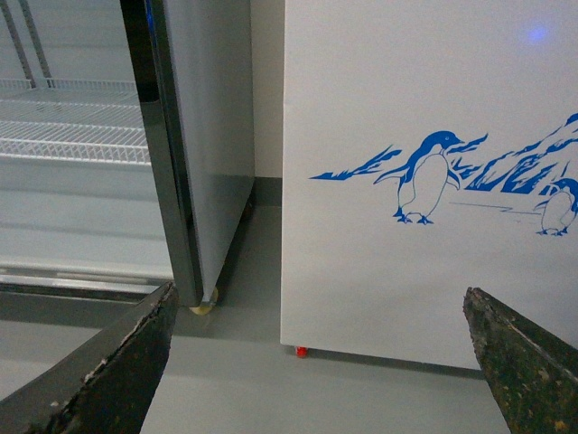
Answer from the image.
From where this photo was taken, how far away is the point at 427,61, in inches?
14.0 inches

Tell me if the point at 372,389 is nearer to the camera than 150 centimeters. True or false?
true

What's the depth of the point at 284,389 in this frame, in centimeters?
67.8 centimeters

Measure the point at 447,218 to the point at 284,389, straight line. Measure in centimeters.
44.6 centimeters

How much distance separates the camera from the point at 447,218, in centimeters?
44.0 centimeters

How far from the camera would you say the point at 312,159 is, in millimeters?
430 millimeters

